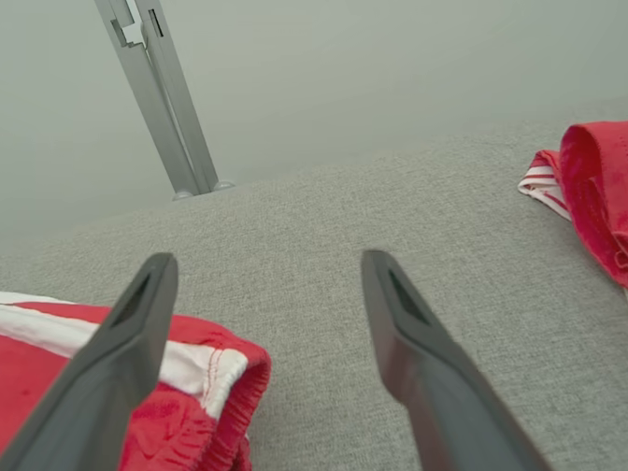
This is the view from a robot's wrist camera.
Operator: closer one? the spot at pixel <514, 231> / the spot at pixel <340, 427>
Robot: Should be the spot at pixel <340, 427>.
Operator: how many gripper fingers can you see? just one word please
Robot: two
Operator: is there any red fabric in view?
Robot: yes, there is
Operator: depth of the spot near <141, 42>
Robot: It's 593 mm away.
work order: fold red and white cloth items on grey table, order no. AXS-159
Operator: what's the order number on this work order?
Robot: the order number is AXS-159.
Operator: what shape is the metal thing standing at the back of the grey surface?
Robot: it's long, straight and narrow, like a post.
